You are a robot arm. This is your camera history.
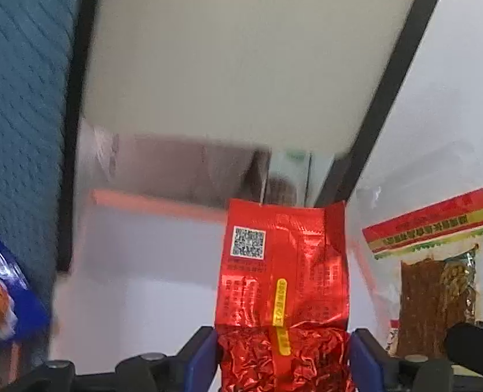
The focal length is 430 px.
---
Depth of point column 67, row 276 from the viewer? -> 18.3 in
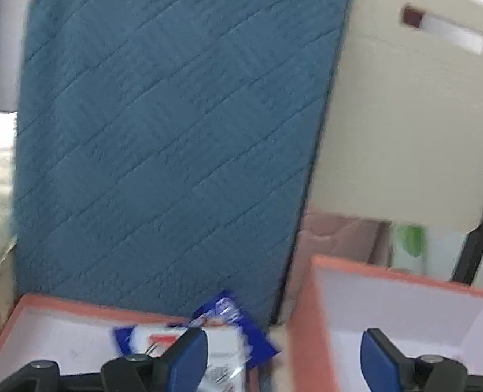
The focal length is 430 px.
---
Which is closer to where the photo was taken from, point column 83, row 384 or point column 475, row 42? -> point column 83, row 384
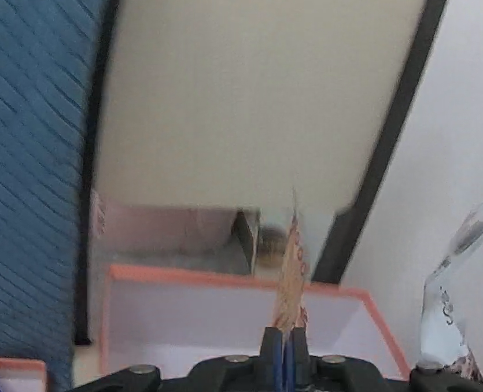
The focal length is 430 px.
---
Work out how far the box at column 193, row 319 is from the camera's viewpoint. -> 17.6 in
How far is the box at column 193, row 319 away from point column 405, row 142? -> 19.0 in
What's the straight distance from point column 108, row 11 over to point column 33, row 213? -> 6.7 in
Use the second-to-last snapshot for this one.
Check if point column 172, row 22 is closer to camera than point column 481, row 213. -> yes
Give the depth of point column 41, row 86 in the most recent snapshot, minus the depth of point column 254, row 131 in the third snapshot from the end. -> -6.5 in
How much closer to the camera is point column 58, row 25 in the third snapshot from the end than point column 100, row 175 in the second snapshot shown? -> 8.2 in
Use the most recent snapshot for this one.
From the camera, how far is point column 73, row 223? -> 14.1 in
